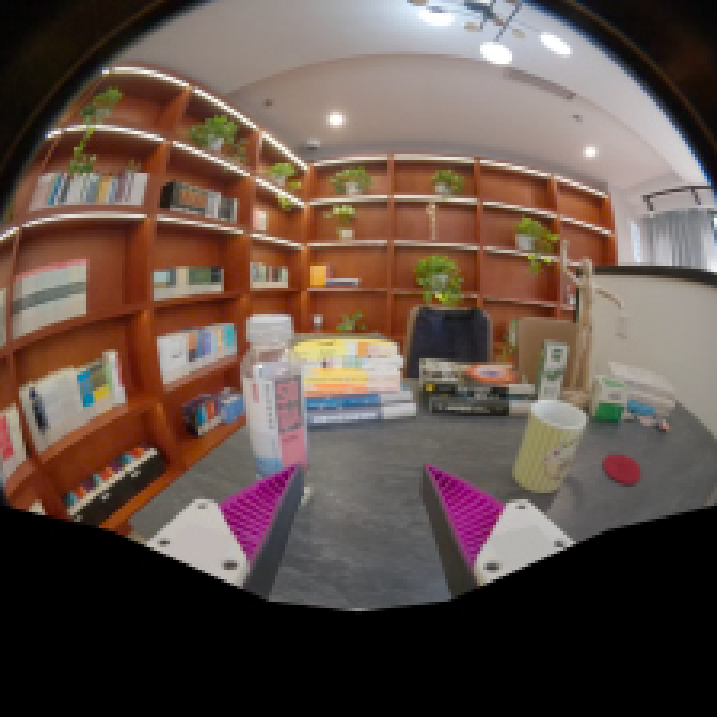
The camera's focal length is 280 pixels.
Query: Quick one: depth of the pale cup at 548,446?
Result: 0.24 m or so.
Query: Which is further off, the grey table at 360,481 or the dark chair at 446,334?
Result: The dark chair, it's more distant.
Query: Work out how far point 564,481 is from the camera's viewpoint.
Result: Its depth is about 0.26 m.
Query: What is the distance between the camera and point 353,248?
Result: Roughly 2.58 m from the viewpoint.
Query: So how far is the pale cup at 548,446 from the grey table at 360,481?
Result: 0.22 m
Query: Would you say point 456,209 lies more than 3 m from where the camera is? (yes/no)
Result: no
